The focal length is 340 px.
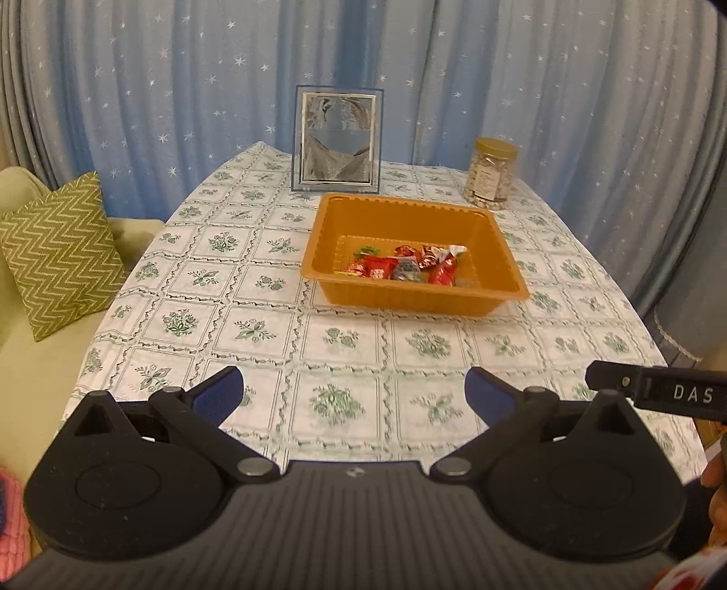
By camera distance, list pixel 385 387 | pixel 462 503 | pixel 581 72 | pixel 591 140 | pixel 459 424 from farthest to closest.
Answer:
pixel 591 140 > pixel 581 72 > pixel 385 387 > pixel 459 424 > pixel 462 503

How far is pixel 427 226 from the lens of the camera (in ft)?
1.752

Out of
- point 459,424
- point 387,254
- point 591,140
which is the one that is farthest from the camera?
point 591,140

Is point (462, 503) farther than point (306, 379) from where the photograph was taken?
No

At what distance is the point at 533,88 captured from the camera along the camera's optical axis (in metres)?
0.711

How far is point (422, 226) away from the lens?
534 millimetres

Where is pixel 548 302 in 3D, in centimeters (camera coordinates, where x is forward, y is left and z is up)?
(46.1, -29.9, -2.3)

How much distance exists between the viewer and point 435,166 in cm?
86.4

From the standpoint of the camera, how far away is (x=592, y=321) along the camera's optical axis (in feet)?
1.412

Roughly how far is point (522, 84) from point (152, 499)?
1.020 m

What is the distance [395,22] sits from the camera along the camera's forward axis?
62.2 centimetres

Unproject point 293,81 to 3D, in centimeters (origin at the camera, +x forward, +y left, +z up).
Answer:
(76.9, 16.0, 54.6)

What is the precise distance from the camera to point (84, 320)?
0.765 metres

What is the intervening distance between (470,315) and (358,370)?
171 millimetres

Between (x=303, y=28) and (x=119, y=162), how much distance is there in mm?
750

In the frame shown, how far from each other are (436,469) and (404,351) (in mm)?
324

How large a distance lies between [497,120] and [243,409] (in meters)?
0.927

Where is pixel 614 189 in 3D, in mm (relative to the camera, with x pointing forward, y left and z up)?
(926, -945, 357)

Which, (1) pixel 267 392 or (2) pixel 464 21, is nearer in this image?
(1) pixel 267 392

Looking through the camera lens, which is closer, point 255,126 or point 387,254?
point 387,254

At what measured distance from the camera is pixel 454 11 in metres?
0.609

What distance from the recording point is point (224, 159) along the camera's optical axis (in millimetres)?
910

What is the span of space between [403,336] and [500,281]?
157 millimetres
